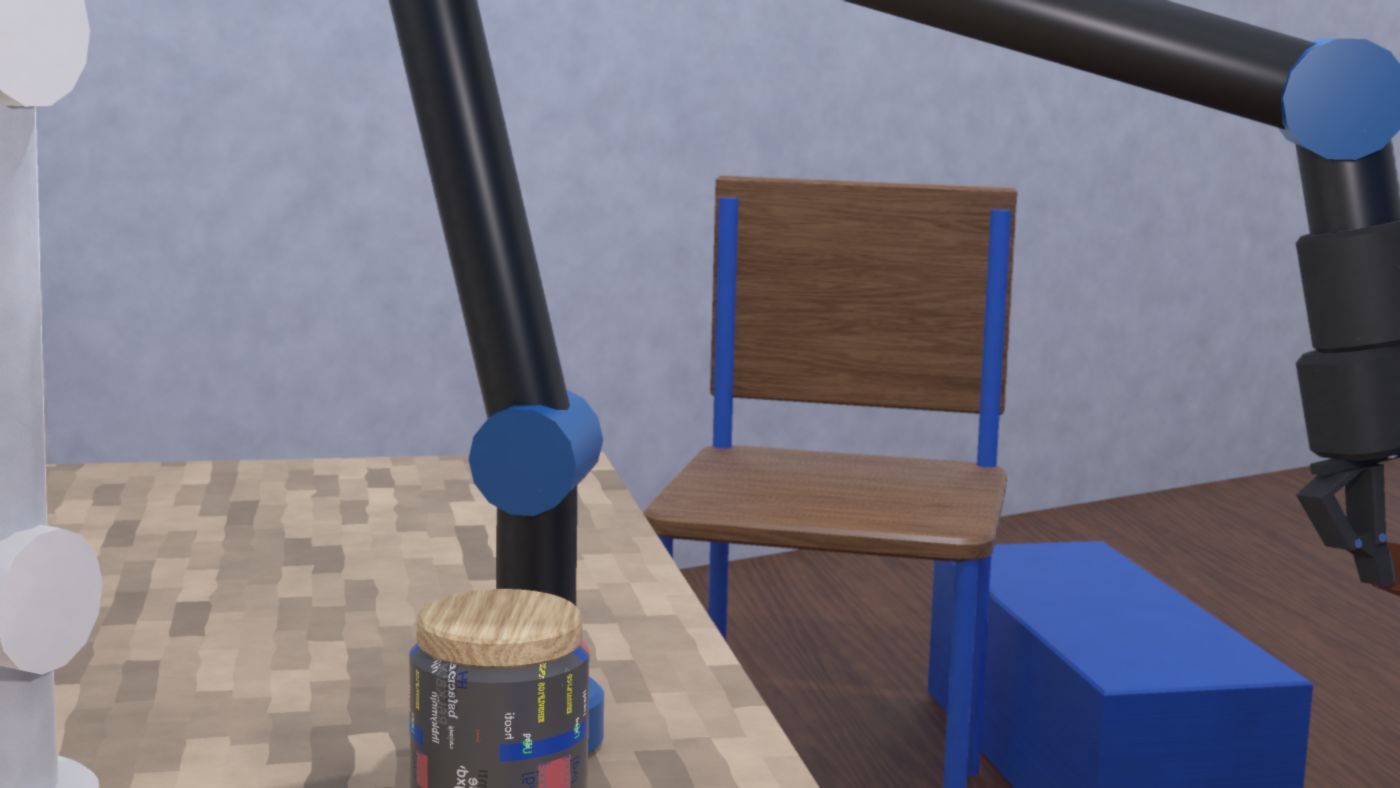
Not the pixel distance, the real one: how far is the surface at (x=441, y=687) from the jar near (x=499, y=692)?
0.03 m

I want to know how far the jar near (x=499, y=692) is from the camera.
0.87 m

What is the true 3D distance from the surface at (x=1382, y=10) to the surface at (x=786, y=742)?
3.92 m

